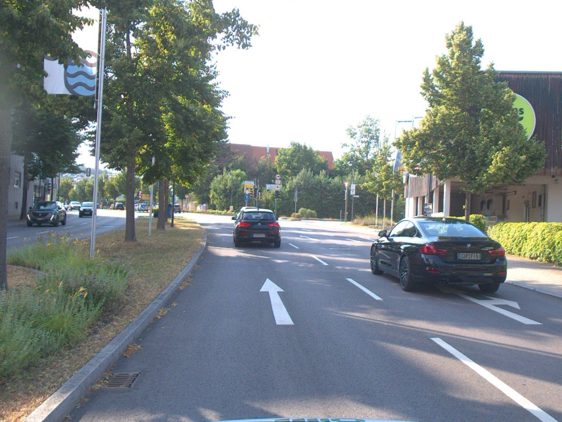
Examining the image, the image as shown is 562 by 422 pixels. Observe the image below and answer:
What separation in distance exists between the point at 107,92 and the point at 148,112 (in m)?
1.30

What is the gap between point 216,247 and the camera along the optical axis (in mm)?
21531

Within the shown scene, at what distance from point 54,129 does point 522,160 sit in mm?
32923

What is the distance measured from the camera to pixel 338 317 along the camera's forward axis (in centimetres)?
813

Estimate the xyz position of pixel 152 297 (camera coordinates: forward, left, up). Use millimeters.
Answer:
(8819, 1993, -1276)

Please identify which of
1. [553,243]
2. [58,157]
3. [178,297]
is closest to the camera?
[178,297]

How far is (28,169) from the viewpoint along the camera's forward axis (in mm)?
43267

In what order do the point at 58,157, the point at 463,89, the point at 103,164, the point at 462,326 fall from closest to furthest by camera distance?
the point at 462,326 → the point at 103,164 → the point at 463,89 → the point at 58,157

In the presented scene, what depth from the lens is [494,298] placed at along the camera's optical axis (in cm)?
1016

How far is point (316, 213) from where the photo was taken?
73921mm

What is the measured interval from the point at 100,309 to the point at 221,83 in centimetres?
1313

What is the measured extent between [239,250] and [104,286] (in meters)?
12.1

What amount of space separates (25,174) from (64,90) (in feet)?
142

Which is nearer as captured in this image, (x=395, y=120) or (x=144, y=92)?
(x=144, y=92)

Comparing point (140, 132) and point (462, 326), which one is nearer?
point (462, 326)

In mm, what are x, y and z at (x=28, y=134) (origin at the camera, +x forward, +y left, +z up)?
(42718, 18912, 5427)

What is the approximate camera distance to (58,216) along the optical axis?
36315 mm

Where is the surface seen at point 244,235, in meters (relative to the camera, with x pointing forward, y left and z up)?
(21.08, 1.37, -0.88)

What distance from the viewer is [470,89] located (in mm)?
23072

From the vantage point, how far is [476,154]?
72.9 ft

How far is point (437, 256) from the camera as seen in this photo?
9.81 meters

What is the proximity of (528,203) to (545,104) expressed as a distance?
9245 mm

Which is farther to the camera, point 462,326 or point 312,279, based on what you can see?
point 312,279
